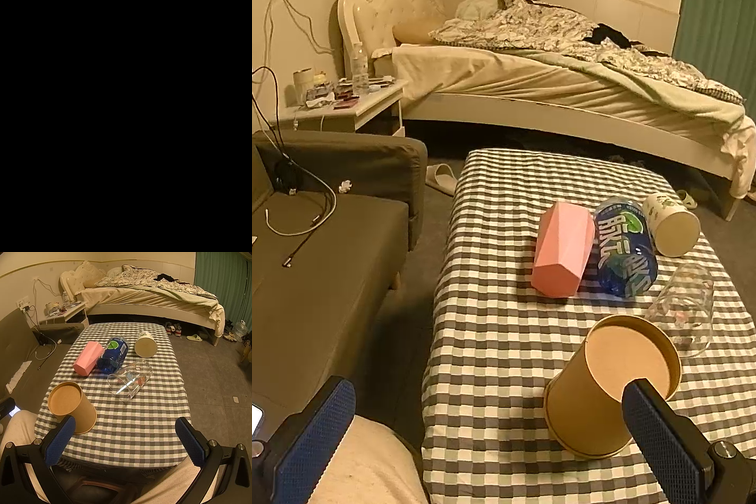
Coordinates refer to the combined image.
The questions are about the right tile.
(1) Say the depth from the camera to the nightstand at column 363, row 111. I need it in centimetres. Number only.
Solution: 91.4
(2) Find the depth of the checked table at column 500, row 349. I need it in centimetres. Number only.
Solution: 29.5
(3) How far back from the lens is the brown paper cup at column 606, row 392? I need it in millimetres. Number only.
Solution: 177
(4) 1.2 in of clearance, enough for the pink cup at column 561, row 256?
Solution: no
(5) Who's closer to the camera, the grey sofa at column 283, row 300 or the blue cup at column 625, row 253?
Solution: blue cup
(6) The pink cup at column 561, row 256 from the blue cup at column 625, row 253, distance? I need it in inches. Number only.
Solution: 2.6
